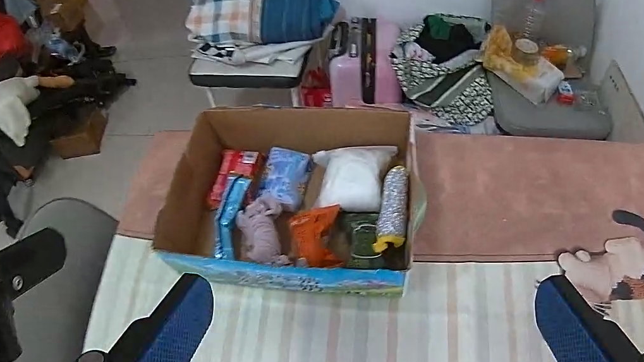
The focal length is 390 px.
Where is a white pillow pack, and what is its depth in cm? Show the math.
Position in the image: (351, 175)
Opposite edges: (355, 146), (355, 212)
Size in pixels = 212 - 146 = 66 px
True size: about 9.9 cm
Distance = focal length * true size / size in pixels = 390 * 9.9 / 66 = 58.5 cm
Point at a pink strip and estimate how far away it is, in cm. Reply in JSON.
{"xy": [553, 197], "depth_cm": 60.4}
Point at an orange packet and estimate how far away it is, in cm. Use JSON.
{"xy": [315, 235], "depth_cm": 50.9}
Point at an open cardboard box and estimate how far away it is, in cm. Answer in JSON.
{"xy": [281, 278], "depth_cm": 45.6}
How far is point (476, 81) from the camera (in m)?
1.202
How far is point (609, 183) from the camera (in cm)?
61.6
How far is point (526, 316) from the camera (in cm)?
48.9
